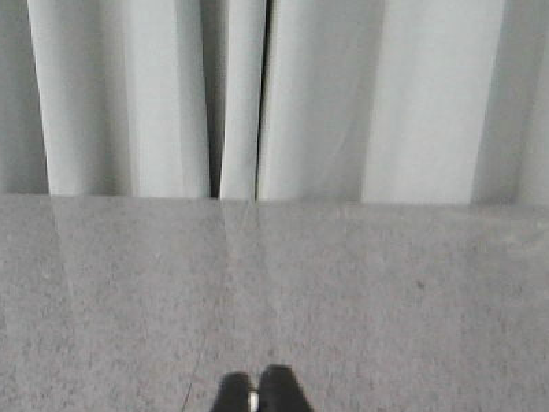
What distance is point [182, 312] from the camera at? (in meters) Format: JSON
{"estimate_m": 0.528}

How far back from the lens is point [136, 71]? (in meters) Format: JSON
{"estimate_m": 0.728}

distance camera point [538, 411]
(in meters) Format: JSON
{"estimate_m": 0.418}

